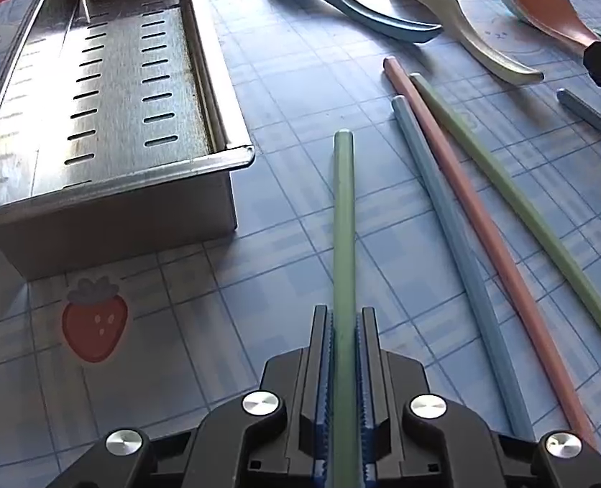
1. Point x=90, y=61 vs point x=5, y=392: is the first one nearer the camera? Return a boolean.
False
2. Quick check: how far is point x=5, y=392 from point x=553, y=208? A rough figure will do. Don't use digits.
Twenty-two centimetres
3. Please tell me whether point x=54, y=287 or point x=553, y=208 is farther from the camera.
Point x=553, y=208
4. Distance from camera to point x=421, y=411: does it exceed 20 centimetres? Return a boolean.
False
